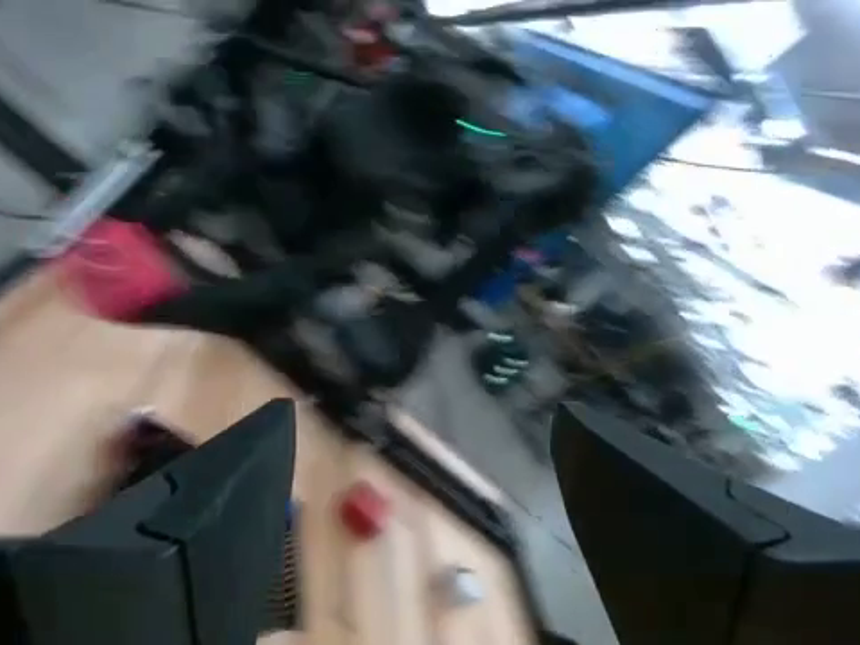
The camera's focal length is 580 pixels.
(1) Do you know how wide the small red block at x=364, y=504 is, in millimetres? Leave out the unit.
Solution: 50
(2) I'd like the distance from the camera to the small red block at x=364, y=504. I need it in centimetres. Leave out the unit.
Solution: 61.3
